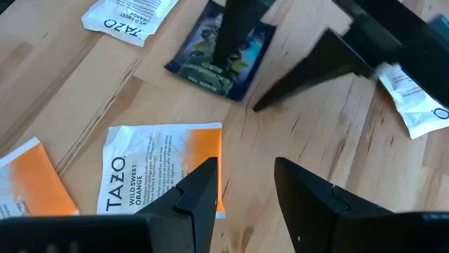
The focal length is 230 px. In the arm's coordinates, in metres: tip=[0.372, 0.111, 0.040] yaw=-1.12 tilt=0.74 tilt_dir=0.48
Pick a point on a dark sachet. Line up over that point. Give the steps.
Dark sachet: at (226, 79)
Going straight down, the gripper lands at: (245, 181)
Offset right in the picture ≈ -0.012 m
Offset up in the picture ≈ 0.076 m
Picture right, in the arm's axes = (cos(yaw), sin(yaw)) = (cos(-1.12), sin(-1.12)) = (0.436, -0.900)
Picture up, in the arm's axes = (-sin(yaw), cos(yaw)) = (0.900, 0.436)
Move = offset right * picture right + offset up * picture up = -0.012 * (0.436, -0.900) + 0.076 * (0.900, 0.436) = (0.063, 0.044) m
New position = tip + move = (0.372, 0.111) + (0.063, 0.044) = (0.435, 0.155) m
Distance to move = sqrt(0.063^2 + 0.044^2) = 0.077 m
Already lined up (within 0.02 m)? 0.077 >= 0.02, so no
